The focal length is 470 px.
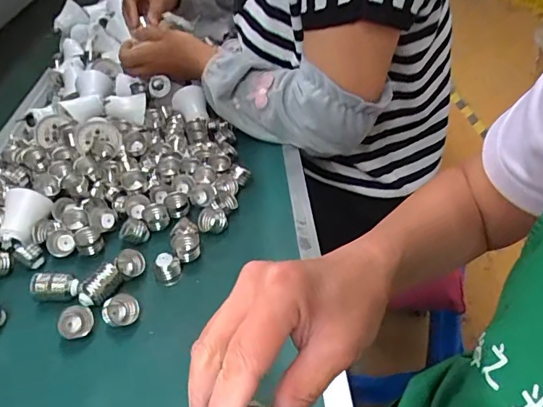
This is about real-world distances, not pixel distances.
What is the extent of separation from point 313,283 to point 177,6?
691mm

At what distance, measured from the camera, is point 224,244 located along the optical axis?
0.493 meters

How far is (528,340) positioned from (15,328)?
0.406 meters

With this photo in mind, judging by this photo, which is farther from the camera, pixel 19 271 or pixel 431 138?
pixel 431 138

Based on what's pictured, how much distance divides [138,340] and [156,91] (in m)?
0.411

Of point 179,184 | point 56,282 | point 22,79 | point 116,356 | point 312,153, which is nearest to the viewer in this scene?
point 116,356

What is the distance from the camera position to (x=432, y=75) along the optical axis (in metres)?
0.641

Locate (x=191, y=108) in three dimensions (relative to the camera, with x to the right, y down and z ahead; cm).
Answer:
(-11.7, -14.0, 69.4)

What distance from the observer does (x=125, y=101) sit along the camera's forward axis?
2.132 feet

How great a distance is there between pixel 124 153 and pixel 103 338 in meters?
0.256

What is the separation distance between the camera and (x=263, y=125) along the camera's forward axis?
0.617m

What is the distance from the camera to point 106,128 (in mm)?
569

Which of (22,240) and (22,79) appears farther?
(22,79)

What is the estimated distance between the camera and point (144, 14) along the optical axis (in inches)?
28.88

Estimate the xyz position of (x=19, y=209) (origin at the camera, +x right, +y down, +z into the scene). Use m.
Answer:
(-0.268, 0.007, 0.504)

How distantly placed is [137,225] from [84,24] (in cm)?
59.5

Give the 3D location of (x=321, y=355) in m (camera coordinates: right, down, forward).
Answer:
(0.024, 0.072, 0.224)

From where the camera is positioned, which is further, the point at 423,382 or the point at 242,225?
the point at 242,225

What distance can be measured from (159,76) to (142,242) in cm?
29.3

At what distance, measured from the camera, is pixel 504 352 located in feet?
0.824

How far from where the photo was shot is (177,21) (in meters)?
0.834

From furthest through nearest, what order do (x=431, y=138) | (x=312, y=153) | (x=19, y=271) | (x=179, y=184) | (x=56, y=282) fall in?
1. (x=431, y=138)
2. (x=312, y=153)
3. (x=179, y=184)
4. (x=19, y=271)
5. (x=56, y=282)

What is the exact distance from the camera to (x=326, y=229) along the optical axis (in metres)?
0.779
